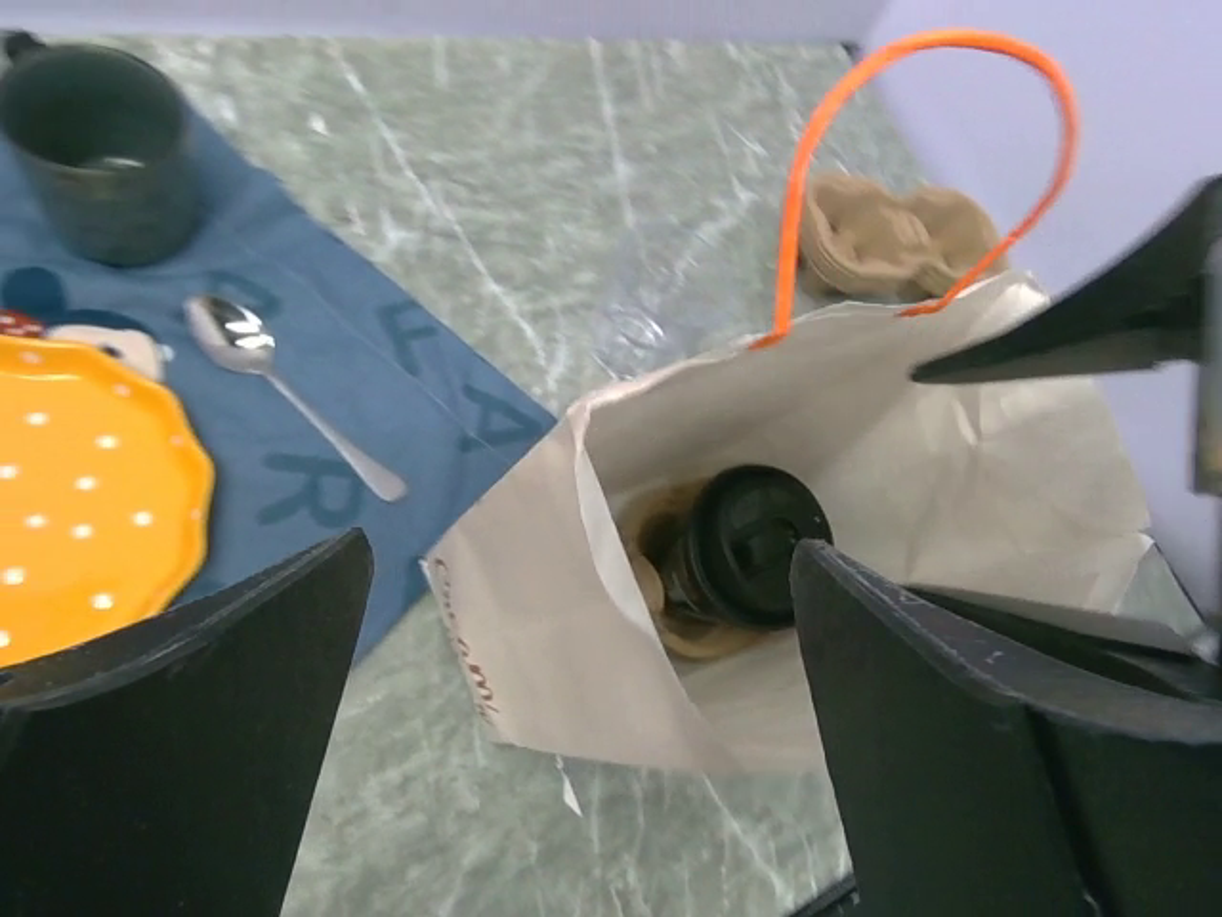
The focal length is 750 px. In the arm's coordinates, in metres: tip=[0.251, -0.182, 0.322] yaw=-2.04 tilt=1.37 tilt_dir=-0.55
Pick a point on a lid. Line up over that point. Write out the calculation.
Lid: at (747, 543)
Spot straight below the gripper: (396, 734)
Offset right in the image ≈ 0.151 m
Offset up in the image ≈ 0.088 m
Image right, in the arm's axes = (cos(yaw), sin(yaw)) = (cos(-2.04), sin(-2.04)) = (-0.452, -0.892)
Image up, in the arm's axes = (-sin(yaw), cos(yaw)) = (0.892, -0.452)
Move = offset right × image right + offset up × image up = 0.151 × (-0.452, -0.892) + 0.088 × (0.892, -0.452) = (0.010, -0.174) m
Goal = tip + move = (0.251, -0.182) + (0.010, -0.174) = (0.261, -0.356) m
Length of the move = √(0.010² + (-0.174)²) = 0.174 m
Lined up before moving (within 0.02 m)? 0.174 ≥ 0.02, so no
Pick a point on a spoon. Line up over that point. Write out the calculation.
Spoon: at (268, 373)
Spot straight below the gripper: (396, 734)
Offset right in the image ≈ -0.106 m
Offset up in the image ≈ 0.203 m
Image right, in the arm's axes = (cos(yaw), sin(yaw)) = (cos(-2.04), sin(-2.04)) = (-0.452, -0.892)
Image up, in the arm's axes = (-sin(yaw), cos(yaw)) = (0.892, -0.452)
Move = offset right × image right + offset up × image up = -0.106 × (-0.452, -0.892) + 0.203 × (0.892, -0.452) = (0.229, 0.003) m
Goal = tip + move = (0.251, -0.182) + (0.229, 0.003) = (0.480, -0.179) m
Length of the move = √(0.229² + 0.003²) = 0.229 m
Lined up before moving (within 0.02 m)? 0.229 ≥ 0.02, so no
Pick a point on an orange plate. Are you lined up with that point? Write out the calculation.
Orange plate: at (86, 488)
Spot straight below the gripper: (396, 734)
Offset right in the image ≈ -0.178 m
Offset up in the image ≈ 0.112 m
Image right, in the arm's axes = (cos(yaw), sin(yaw)) = (cos(-2.04), sin(-2.04)) = (-0.452, -0.892)
Image up, in the arm's axes = (-sin(yaw), cos(yaw)) = (0.892, -0.452)
Move = offset right × image right + offset up × image up = -0.178 × (-0.452, -0.892) + 0.112 × (0.892, -0.452) = (0.180, 0.108) m
Goal = tip + move = (0.251, -0.182) + (0.180, 0.108) = (0.431, -0.074) m
Length of the move = √(0.180² + 0.108²) = 0.210 m
Lined up (within 0.02 m)? 0.210 ≥ 0.02, so no
